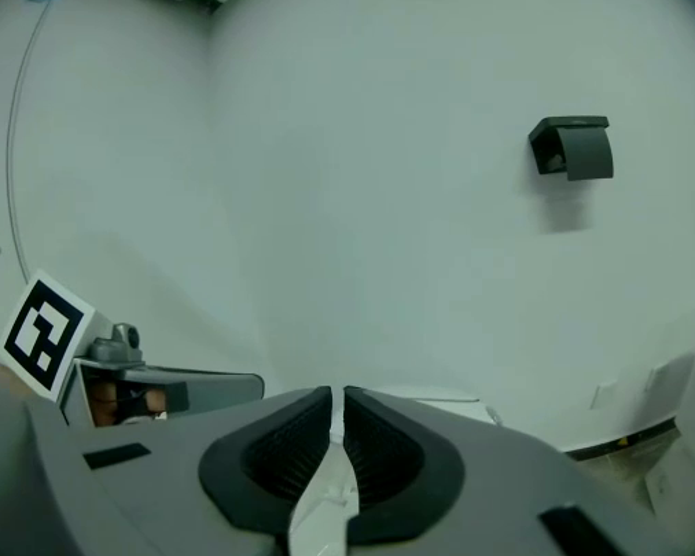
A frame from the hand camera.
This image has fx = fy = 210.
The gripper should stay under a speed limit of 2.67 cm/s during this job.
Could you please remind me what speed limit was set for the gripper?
2.67 cm/s
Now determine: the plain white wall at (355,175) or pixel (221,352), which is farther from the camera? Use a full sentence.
Between the plain white wall at (355,175) and pixel (221,352), the object deeper in the scene is pixel (221,352).
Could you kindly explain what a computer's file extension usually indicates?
It usually indicates the file's format, which helps the computer choose a program to open it.
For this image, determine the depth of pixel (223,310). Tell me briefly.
The camera is separated from pixel (223,310) by 0.734 m.
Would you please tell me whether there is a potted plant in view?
No
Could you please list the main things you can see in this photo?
Pale walls, gripper fingers, wall-mounted dark fixture, cube with a printed marker, cable
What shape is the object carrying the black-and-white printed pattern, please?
A cube
